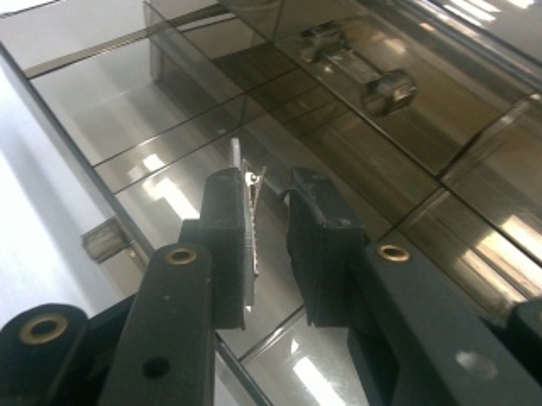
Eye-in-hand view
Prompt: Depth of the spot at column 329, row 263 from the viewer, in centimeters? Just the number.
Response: 7.5

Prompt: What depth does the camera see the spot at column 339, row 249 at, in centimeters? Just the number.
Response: 7.5

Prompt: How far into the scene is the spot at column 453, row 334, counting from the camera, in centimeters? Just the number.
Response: 5.3

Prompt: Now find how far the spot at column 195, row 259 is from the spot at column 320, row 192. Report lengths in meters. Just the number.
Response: 0.034

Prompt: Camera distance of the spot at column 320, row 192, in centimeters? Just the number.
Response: 8.9

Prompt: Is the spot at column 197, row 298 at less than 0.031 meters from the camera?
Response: No.

